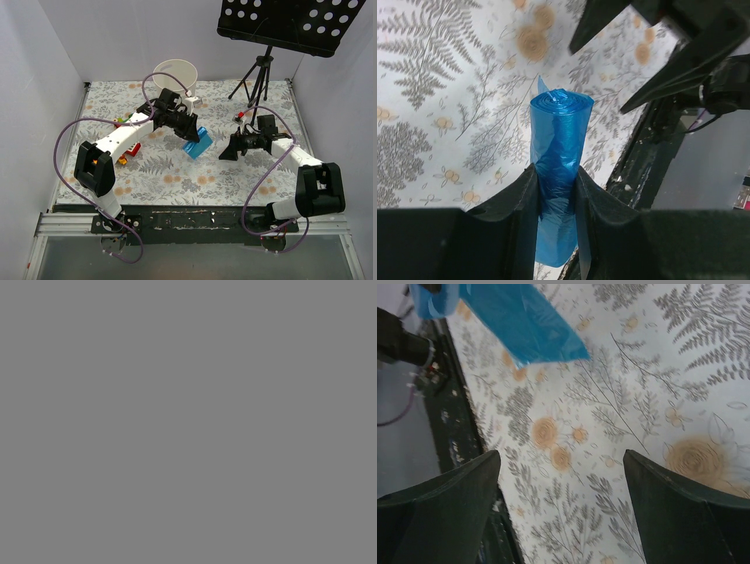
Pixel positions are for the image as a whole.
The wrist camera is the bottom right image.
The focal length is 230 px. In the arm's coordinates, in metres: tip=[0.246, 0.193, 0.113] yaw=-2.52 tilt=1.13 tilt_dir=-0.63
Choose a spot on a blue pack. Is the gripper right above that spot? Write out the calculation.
Blue pack: at (517, 319)
Spot straight below the gripper: (618, 459)
Error right in the image ≈ -0.005 m
Error up in the image ≈ 0.077 m
Image right, in the arm's axes = (cos(yaw), sin(yaw)) = (cos(-2.52), sin(-2.52)) = (-0.813, -0.582)
Image up, in the arm's axes = (-sin(yaw), cos(yaw)) = (0.582, -0.813)
Move = error right × image right + error up × image up = -0.005 × (-0.813, -0.582) + 0.077 × (0.582, -0.813) = (0.049, -0.060) m
Target = tip + move = (0.246, 0.193) + (0.049, -0.060) = (0.295, 0.133) m
Distance to move = √(0.049² + (-0.060)²) = 0.077 m
Lined up (within 0.02 m)? 0.077 ≥ 0.02, so no
